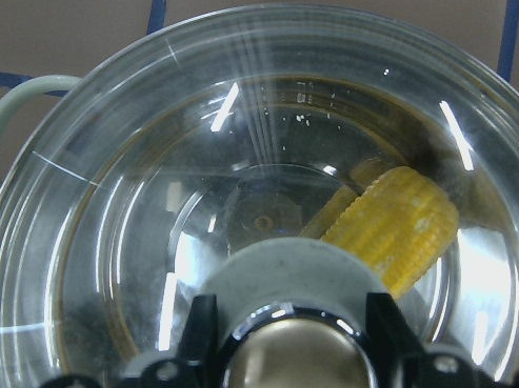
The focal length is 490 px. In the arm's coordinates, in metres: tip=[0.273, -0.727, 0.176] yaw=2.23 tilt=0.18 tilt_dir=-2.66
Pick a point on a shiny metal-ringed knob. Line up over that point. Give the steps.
Shiny metal-ringed knob: at (295, 371)
Spot straight below the gripper: (290, 320)
Offset right in the image ≈ -0.001 m
Offset up in the image ≈ -0.005 m
Image right, in the arm's axes = (cos(yaw), sin(yaw)) = (cos(2.23), sin(2.23)) = (-0.612, 0.790)
Image up, in the arm's axes = (-sin(yaw), cos(yaw)) = (-0.790, -0.612)
Move = offset right × image right + offset up × image up = -0.001 × (-0.612, 0.790) + (-0.005) × (-0.790, -0.612) = (0.005, 0.002) m
New position = tip + move = (0.273, -0.727) + (0.005, 0.002) = (0.278, -0.725) m
Length of the move = √(0.005² + 0.002²) = 0.005 m
Lined up before the move (within 0.02 m)? 0.005 < 0.02, so yes
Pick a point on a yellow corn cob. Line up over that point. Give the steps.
Yellow corn cob: at (396, 223)
Spot straight below the gripper: (290, 320)
Offset right in the image ≈ 0.061 m
Offset up in the image ≈ 0.023 m
Image right, in the arm's axes = (cos(yaw), sin(yaw)) = (cos(2.23), sin(2.23)) = (-0.612, 0.790)
Image up, in the arm's axes = (-sin(yaw), cos(yaw)) = (-0.790, -0.612)
Move = offset right × image right + offset up × image up = 0.061 × (-0.612, 0.790) + 0.023 × (-0.790, -0.612) = (-0.056, 0.034) m
New position = tip + move = (0.273, -0.727) + (-0.056, 0.034) = (0.217, -0.693) m
Length of the move = √((-0.056)² + 0.034²) = 0.066 m
Lined up before the move (within 0.02 m)? 0.066 ≥ 0.02, so no
